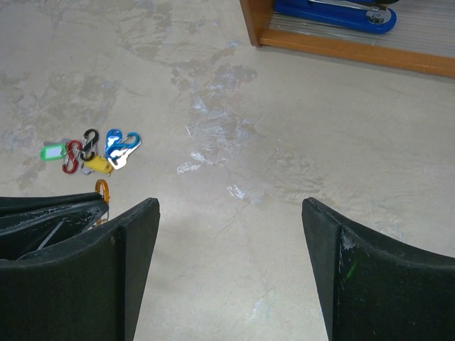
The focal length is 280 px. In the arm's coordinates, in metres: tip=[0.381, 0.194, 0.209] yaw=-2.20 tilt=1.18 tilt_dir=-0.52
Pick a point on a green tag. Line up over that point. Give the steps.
Green tag: at (52, 151)
Spot straight below the gripper: (270, 229)
Offset right in the picture ≈ -0.329 m
Offset up in the picture ≈ 0.123 m
Picture right, in the arm's axes = (cos(yaw), sin(yaw)) = (cos(-2.20), sin(-2.20)) = (-0.589, -0.808)
Picture up, in the arm's axes = (-sin(yaw), cos(yaw)) = (0.808, -0.589)
Move = offset right * picture right + offset up * picture up = -0.329 * (-0.589, -0.808) + 0.123 * (0.808, -0.589) = (0.293, 0.193) m
Goal = tip + move = (0.381, 0.194) + (0.293, 0.193) = (0.674, 0.387) m
Length of the move = sqrt(0.293^2 + 0.193^2) = 0.351 m
Lined up to begin with (within 0.02 m)? 0.351 >= 0.02, so no
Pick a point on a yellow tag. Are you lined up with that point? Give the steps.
Yellow tag: at (98, 165)
Spot straight below the gripper: (270, 229)
Offset right in the picture ≈ -0.241 m
Offset up in the picture ≈ 0.094 m
Picture right, in the arm's axes = (cos(yaw), sin(yaw)) = (cos(-2.20), sin(-2.20)) = (-0.589, -0.808)
Picture up, in the arm's axes = (-sin(yaw), cos(yaw)) = (0.808, -0.589)
Move = offset right * picture right + offset up * picture up = -0.241 * (-0.589, -0.808) + 0.094 * (0.808, -0.589) = (0.218, 0.139) m
Goal = tip + move = (0.381, 0.194) + (0.218, 0.139) = (0.599, 0.333) m
Length of the move = sqrt(0.218^2 + 0.139^2) = 0.259 m
Lined up (within 0.02 m)? 0.259 >= 0.02, so no
